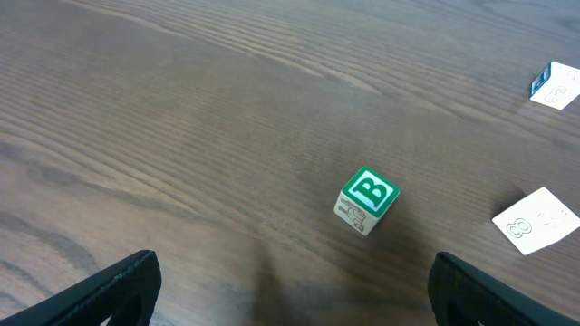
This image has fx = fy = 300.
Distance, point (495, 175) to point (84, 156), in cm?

33.6

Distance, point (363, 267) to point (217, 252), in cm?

9.9

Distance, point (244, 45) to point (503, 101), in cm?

27.9

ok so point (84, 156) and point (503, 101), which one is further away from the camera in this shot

point (503, 101)

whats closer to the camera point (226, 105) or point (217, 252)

point (217, 252)

